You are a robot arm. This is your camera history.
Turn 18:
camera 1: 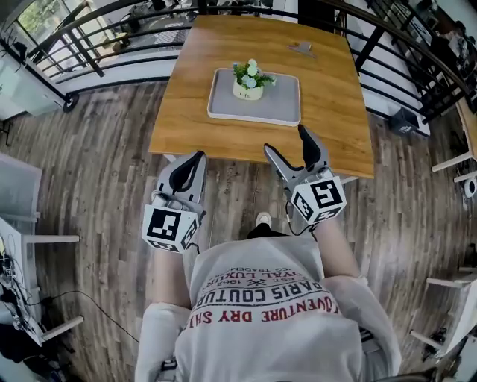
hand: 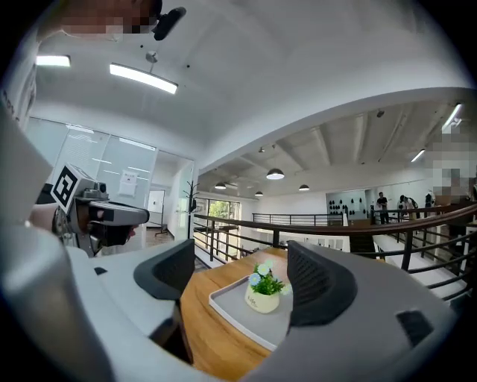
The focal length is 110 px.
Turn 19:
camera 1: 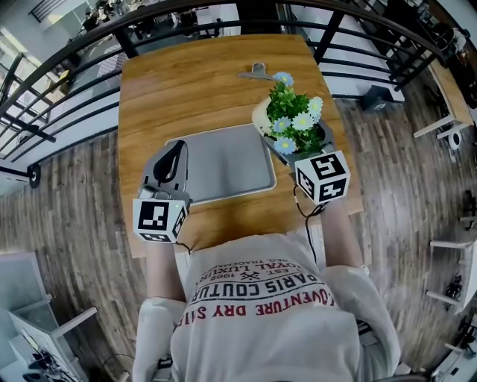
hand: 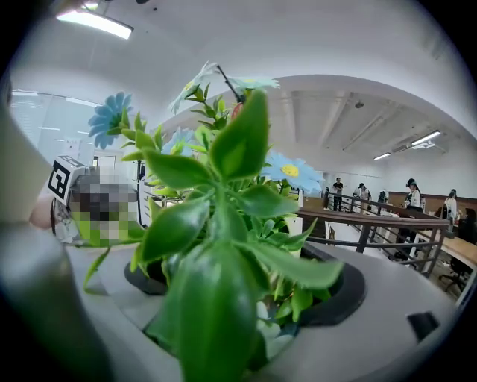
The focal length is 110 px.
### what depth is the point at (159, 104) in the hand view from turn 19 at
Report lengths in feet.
It's about 6.1 feet away.

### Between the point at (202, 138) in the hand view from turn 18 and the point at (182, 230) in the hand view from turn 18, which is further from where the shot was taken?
The farther one is the point at (202, 138) in the hand view from turn 18.

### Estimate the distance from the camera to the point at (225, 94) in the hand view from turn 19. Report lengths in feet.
Its depth is about 3.4 feet.

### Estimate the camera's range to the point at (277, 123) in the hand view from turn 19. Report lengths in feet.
Somewhere near 13.2 feet.

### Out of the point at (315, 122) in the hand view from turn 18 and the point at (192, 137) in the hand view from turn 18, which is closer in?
The point at (315, 122) in the hand view from turn 18, by the look of it.

